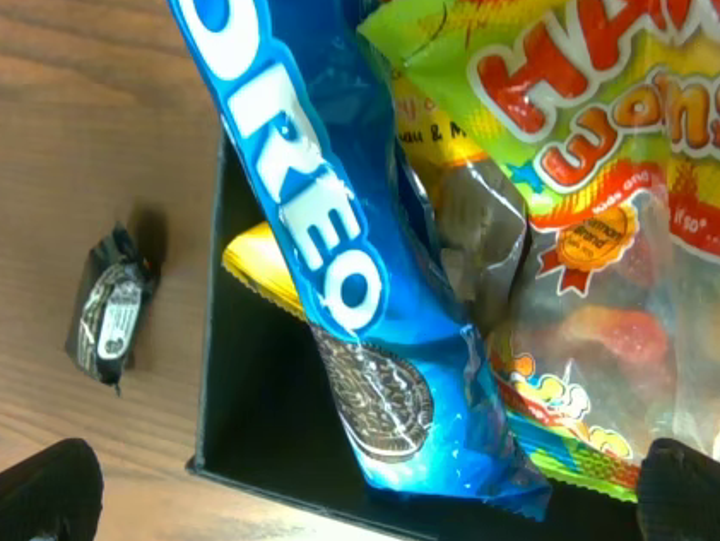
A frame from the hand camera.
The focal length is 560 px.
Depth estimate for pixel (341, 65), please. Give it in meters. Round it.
0.12 meters

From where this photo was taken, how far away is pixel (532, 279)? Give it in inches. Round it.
6 inches

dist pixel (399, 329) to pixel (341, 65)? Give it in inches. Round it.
2 inches

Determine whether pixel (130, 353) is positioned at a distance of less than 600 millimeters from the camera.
yep

